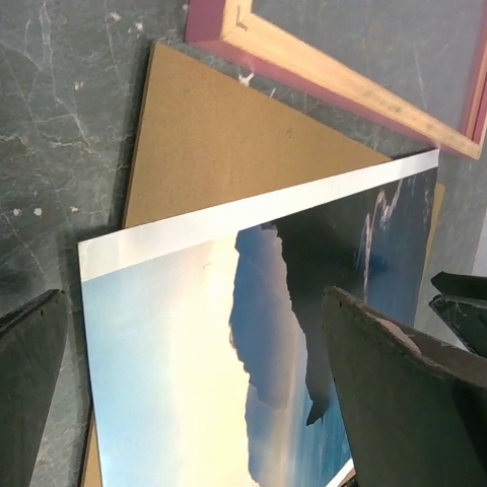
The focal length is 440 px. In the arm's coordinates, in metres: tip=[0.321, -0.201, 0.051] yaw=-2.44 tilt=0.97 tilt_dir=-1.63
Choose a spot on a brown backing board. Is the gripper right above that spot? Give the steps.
Brown backing board: at (228, 147)
Spot straight below the gripper: (126, 276)
Gap right in the picture ≈ 0.060 m
Gap up in the picture ≈ 0.049 m
Picture right, in the arm's axes = (cos(yaw), sin(yaw)) = (cos(-2.44), sin(-2.44)) = (-0.764, -0.645)
Picture up, in the arm's axes = (-sin(yaw), cos(yaw)) = (0.645, -0.764)
Move = gap right * picture right + gap up * picture up = 0.060 * (-0.764, -0.645) + 0.049 * (0.645, -0.764) = (-0.014, -0.076) m
New position = tip + move = (0.321, -0.201) + (-0.014, -0.076) = (0.307, -0.277) m
Length of the move = sqrt((-0.014)^2 + (-0.076)^2) = 0.077 m
Lined up (within 0.02 m)? 0.077 >= 0.02, so no
